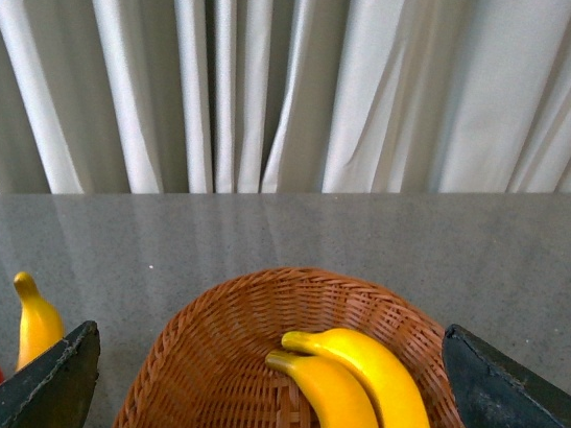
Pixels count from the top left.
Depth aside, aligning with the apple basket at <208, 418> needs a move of 3cm left and 22cm down.
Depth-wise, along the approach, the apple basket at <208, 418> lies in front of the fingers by 14cm.
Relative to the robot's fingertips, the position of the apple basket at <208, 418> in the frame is lower.
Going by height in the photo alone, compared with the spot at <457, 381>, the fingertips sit higher.
